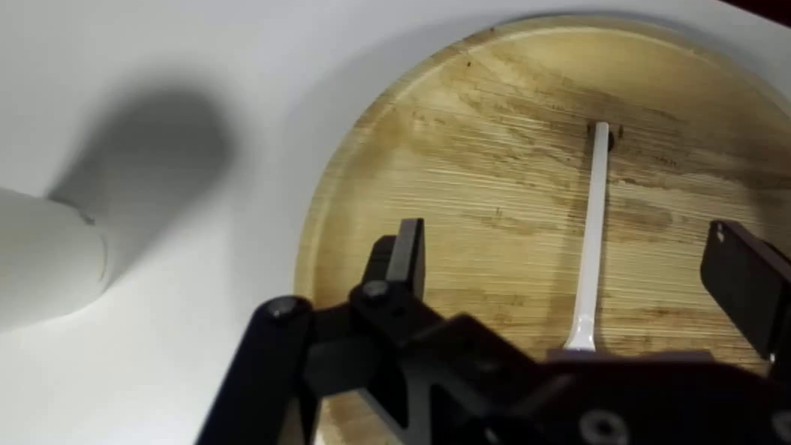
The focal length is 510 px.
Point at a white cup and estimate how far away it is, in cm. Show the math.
Position in the image: (40, 257)
Opposite edges: (49, 199), (49, 319)
Span in pixels = 319 - 199 = 120 px
True span ≈ 5.3 cm
Depth = focal length * true span / span in pixels = 510 * 5.3 / 120 = 22.5 cm
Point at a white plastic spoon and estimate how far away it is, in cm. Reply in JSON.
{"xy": [594, 227], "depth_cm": 25.5}
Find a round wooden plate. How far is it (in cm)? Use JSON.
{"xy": [476, 166], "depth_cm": 26.0}
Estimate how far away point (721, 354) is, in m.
0.24
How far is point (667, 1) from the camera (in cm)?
27.8
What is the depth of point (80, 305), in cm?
24.6
